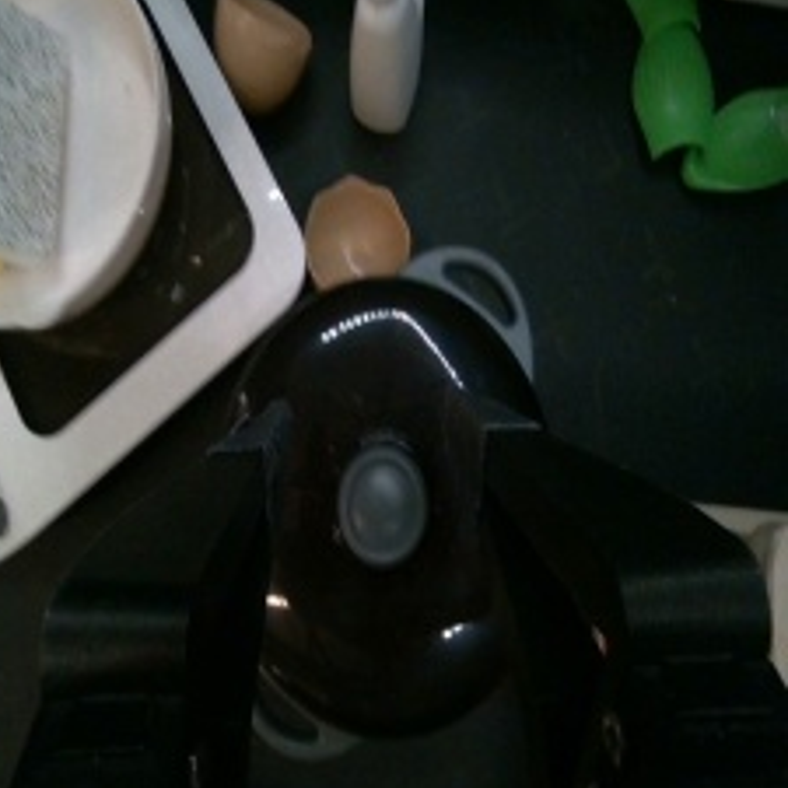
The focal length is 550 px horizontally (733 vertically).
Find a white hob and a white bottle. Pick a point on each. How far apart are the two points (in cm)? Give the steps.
White hob: pixel (110, 323), depth ≈ 23.8 cm
White bottle: pixel (394, 22), depth ≈ 21.4 cm
Offset in the image plane ≈ 14.9 cm
Depth offset = 23.8 - 21.4 = 2.4 cm
Distance = √(offset in the image plane² + depth offset²) = √(14.9² + 2.4²) = 15.1 cm
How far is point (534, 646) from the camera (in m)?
0.11
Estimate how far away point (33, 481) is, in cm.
22.7
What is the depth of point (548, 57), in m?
0.28
